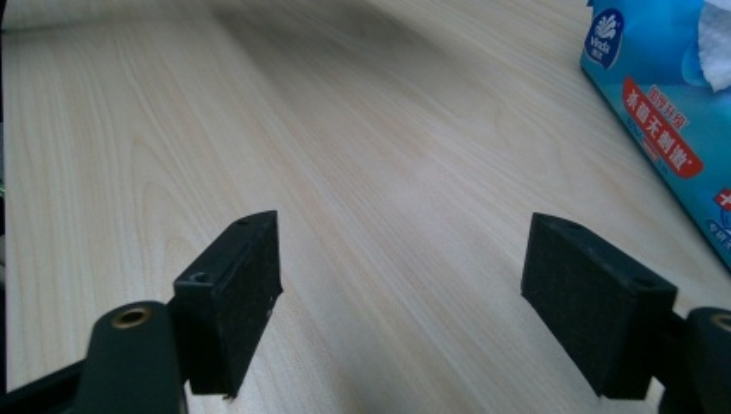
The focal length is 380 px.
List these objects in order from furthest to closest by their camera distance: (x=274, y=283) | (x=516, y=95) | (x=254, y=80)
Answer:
(x=254, y=80)
(x=516, y=95)
(x=274, y=283)

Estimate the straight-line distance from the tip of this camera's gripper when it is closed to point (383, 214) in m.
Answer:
0.061

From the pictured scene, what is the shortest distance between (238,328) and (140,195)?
0.499 feet

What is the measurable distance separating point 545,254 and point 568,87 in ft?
0.563

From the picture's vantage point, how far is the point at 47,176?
0.206m

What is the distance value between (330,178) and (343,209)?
22 millimetres

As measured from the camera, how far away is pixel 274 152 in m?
0.204

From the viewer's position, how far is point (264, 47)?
27.6 centimetres

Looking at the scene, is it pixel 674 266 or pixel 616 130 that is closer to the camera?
pixel 674 266

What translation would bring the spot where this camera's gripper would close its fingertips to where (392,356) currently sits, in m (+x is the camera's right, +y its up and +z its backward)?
(0.001, -0.047, -0.021)

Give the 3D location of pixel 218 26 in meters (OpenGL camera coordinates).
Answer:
(-0.120, 0.147, -0.303)

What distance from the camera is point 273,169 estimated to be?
0.644ft

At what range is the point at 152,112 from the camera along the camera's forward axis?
0.236 m

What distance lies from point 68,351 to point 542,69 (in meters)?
0.281

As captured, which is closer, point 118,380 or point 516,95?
point 118,380

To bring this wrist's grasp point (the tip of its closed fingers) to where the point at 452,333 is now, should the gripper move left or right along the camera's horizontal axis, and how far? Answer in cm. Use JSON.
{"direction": "right", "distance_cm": 2.3}

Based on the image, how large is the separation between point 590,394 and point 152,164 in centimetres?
22.5

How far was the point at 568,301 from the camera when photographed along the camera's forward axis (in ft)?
0.268

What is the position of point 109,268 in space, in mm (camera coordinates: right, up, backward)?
(-113, -27, -165)

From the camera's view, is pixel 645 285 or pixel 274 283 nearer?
pixel 645 285

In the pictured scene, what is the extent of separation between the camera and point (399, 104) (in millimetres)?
223

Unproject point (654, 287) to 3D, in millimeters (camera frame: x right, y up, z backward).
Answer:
(50, -14, -64)

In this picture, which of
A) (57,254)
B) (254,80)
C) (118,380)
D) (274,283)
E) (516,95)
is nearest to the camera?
(118,380)

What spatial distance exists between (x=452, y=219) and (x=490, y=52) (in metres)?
0.143

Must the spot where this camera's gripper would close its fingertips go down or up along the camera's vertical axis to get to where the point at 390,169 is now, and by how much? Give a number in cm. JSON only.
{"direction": "up", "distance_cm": 2.5}

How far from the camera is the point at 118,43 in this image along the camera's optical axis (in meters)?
0.298

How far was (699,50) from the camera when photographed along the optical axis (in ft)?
0.481
